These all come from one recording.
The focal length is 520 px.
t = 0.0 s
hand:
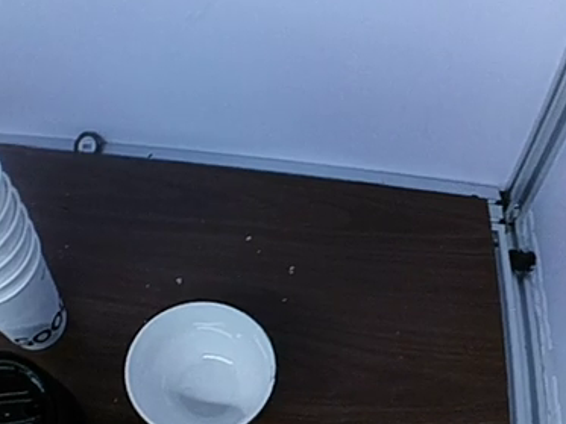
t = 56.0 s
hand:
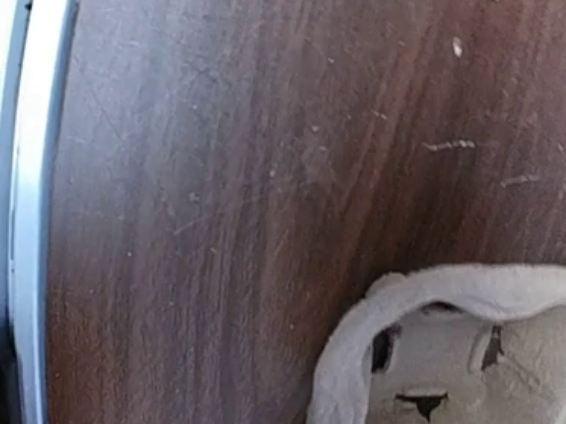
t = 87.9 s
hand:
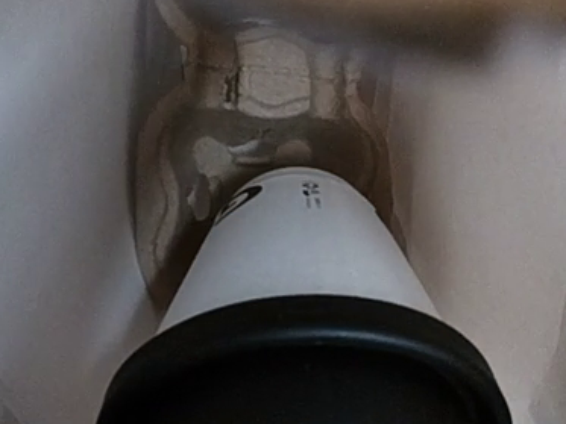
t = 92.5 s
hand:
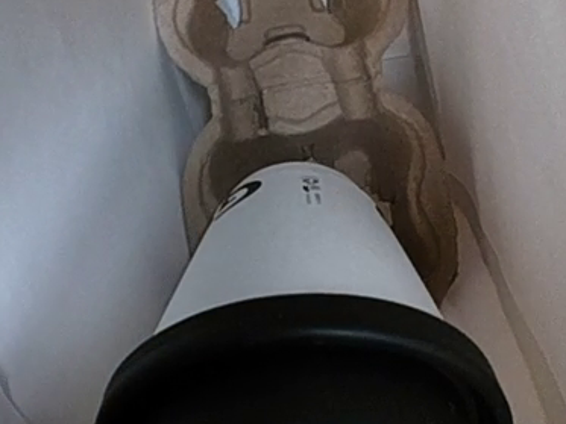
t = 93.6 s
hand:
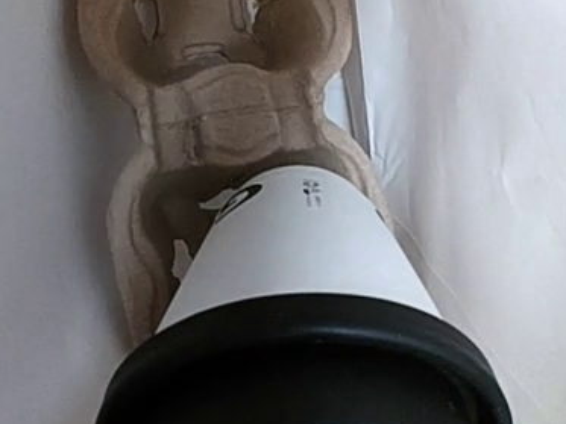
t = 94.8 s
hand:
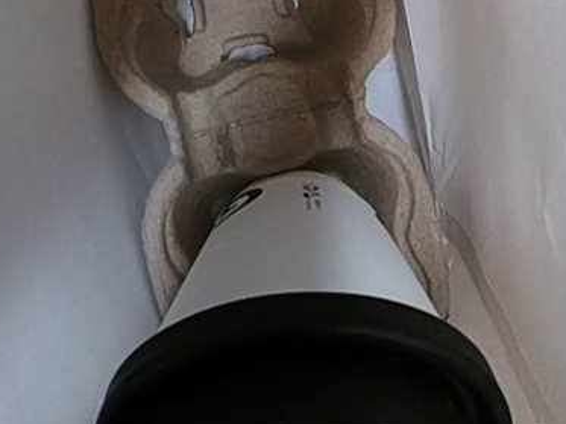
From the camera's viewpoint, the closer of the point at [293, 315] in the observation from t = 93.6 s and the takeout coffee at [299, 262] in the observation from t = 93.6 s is the point at [293, 315] in the observation from t = 93.6 s.
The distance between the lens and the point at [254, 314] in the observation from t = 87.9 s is 3 inches.
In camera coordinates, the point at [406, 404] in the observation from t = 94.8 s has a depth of 3 inches.
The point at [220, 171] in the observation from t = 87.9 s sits 7 inches from the camera.
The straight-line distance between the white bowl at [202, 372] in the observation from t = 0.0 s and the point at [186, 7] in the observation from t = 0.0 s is 14 inches.
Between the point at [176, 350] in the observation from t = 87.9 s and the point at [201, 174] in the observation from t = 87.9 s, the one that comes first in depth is the point at [176, 350] in the observation from t = 87.9 s.
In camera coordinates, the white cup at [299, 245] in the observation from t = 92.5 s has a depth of 5 inches.
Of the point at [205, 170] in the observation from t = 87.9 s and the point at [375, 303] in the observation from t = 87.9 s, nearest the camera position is the point at [375, 303] in the observation from t = 87.9 s.
